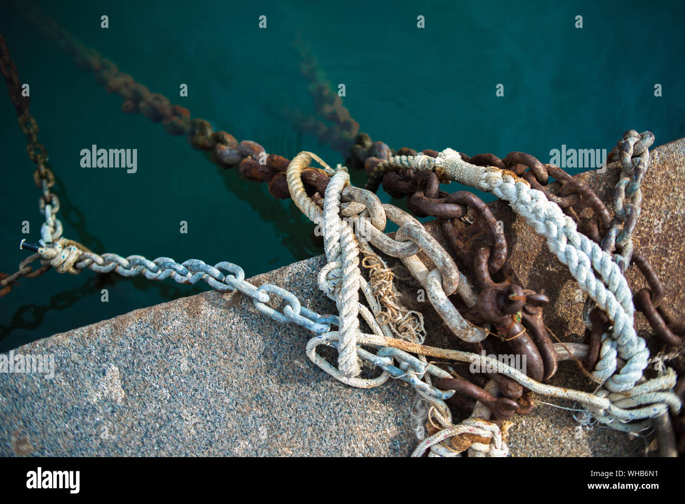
Physically, the rope knot at column 64, row 255 is about 12.6 centimetres in length.
As for the weathered rope at column 556, row 243 and the mooring chain at column 186, row 276, the farther away is the mooring chain.
In reality, the mooring chain at column 186, row 276 is 4.5 centimetres wide.
